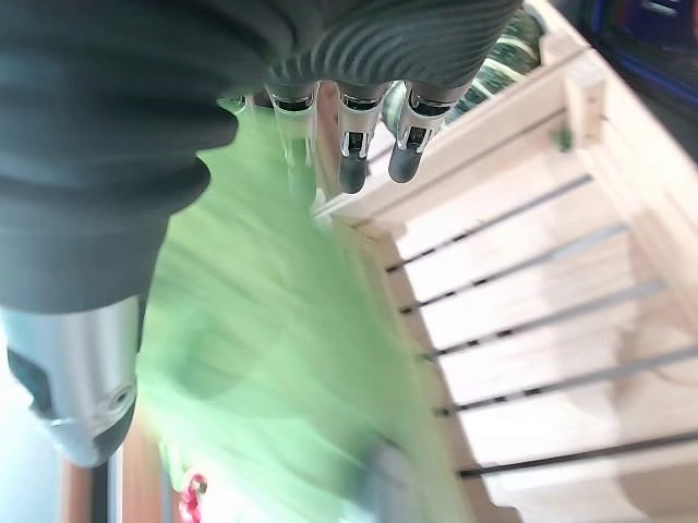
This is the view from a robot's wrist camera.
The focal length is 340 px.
**Question:** How far back from the lens is point (x=193, y=55)?
1: 2.2 centimetres 2: 0.5 centimetres 3: 1.0 centimetres 4: 4.9 centimetres
**Answer:** 4: 4.9 centimetres

**Question:** Not the pixel distance, the real one: how far is point (x=426, y=187) from point (x=144, y=331)?
1: 21.3 centimetres 2: 36.4 centimetres 3: 12.5 centimetres
**Answer:** 2: 36.4 centimetres

**Question:** Distance of point (x=144, y=331) from the lens?
1: 14.4 centimetres 2: 6.6 centimetres 3: 9.7 centimetres
**Answer:** 1: 14.4 centimetres

**Question:** Farther one, point (x=426, y=187) or point (x=404, y=151)?
1: point (x=426, y=187) 2: point (x=404, y=151)
**Answer:** 1: point (x=426, y=187)

**Question:** How far is point (x=309, y=46) away from point (x=64, y=353)?
1: 7.3 centimetres 2: 14.7 centimetres
**Answer:** 1: 7.3 centimetres

**Question:** Please tell me the depth of point (x=309, y=46) as seen from the camera.
1: 2.3 centimetres 2: 3.3 centimetres 3: 6.7 centimetres 4: 4.7 centimetres
**Answer:** 3: 6.7 centimetres

**Question:** How far back from the lens is point (x=277, y=68)?
1: 12.9 centimetres 2: 7.3 centimetres
**Answer:** 2: 7.3 centimetres

